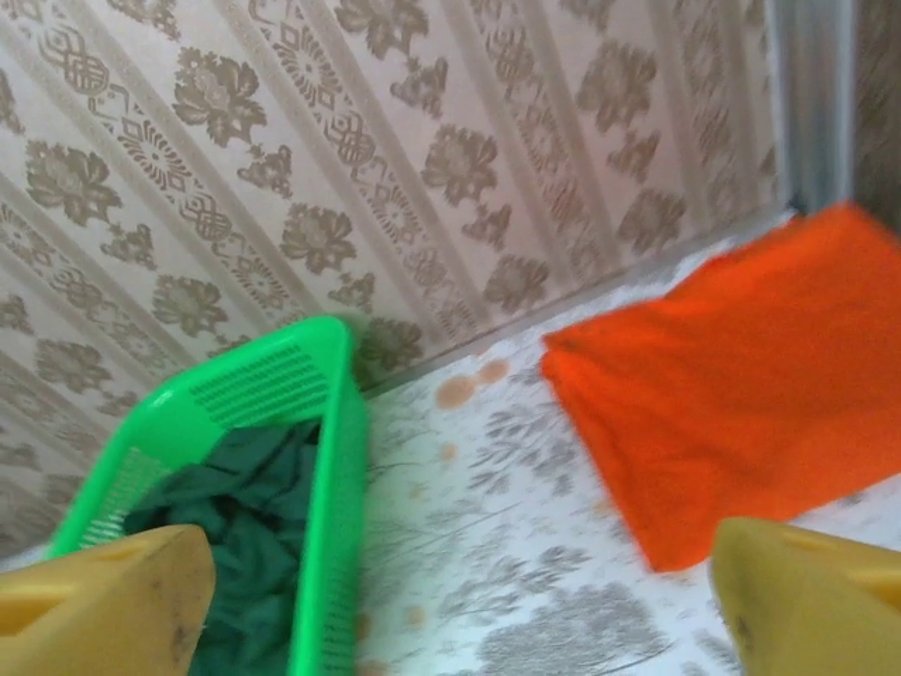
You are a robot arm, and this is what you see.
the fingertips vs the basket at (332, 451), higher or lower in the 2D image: Lower
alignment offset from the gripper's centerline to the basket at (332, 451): Left by 0.082 m, down by 0.158 m
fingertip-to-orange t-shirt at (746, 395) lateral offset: Right by 0.192 m
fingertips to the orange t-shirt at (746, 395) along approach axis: 0.238 m
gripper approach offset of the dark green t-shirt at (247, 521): 0.274 m
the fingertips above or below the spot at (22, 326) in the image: Below
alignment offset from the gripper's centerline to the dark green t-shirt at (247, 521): Left by 0.169 m, down by 0.254 m
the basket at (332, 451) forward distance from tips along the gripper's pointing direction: 0.239 m
